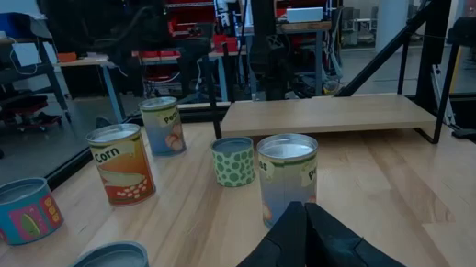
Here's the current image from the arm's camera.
Which object has less sideways clearance from the picture's left border, the green-dotted can at x=233, y=151 or the corn can at x=117, y=146?
the corn can
If the corn can at x=117, y=146 were nudged slightly rightward in the image, would it get farther sideways from the silvery-topped can at x=286, y=150?
no
For a time-of-flight sensor at the lens, would the silvery-topped can at x=286, y=150 or the green-dotted can at x=233, y=151 return its echo later? Answer the silvery-topped can at x=286, y=150 or the green-dotted can at x=233, y=151.
the green-dotted can
If the camera's view of one object were obstructed by the other after lining them up, which would be doing the obstructing, the silvery-topped can at x=286, y=150 or the green-dotted can at x=233, y=151?
the silvery-topped can
